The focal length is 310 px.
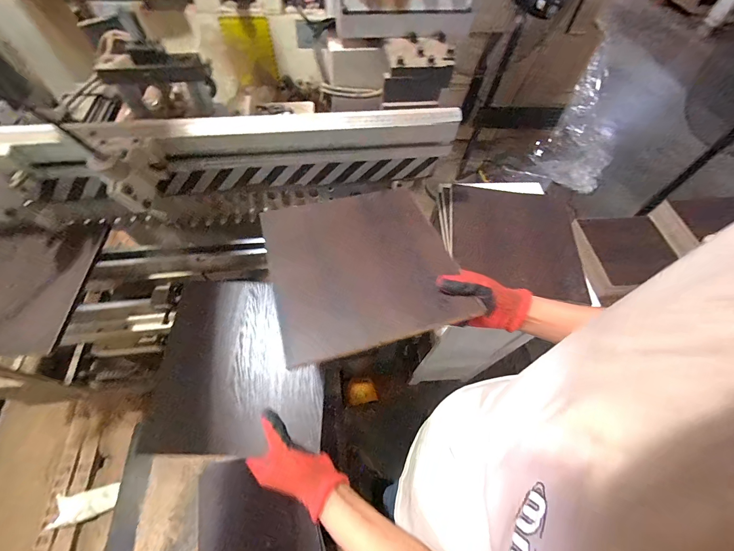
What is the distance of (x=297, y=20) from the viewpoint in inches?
51.65

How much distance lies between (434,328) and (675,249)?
1049 millimetres

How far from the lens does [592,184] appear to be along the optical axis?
7.001 ft

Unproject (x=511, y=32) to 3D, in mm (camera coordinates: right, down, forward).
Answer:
(713, -1200, 1524)

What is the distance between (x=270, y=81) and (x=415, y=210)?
4.817 ft

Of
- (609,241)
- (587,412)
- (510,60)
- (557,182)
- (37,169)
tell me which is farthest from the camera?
(557,182)

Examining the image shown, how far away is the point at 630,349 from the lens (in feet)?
0.76

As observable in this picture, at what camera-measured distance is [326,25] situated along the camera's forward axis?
0.58 meters

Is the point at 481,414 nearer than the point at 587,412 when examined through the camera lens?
No

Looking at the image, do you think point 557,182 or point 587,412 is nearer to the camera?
point 587,412

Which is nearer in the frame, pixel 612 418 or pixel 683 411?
pixel 683 411

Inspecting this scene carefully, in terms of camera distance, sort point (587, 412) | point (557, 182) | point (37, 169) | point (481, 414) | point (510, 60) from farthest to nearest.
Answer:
point (557, 182), point (510, 60), point (37, 169), point (481, 414), point (587, 412)

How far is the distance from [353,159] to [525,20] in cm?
143.0

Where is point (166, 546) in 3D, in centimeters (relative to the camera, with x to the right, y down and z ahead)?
(-54.7, 73.7, 83.8)

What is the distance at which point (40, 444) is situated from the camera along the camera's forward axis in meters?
1.18

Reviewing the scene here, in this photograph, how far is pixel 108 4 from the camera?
1.19m

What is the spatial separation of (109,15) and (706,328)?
1907 mm

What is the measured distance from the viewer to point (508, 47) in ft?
5.38

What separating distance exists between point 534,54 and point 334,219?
6.565 ft

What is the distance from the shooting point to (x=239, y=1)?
1.27m

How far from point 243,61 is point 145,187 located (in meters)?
1.35

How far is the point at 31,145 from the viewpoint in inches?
18.74

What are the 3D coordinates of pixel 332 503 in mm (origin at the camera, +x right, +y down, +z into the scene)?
(-46, 300, 407)
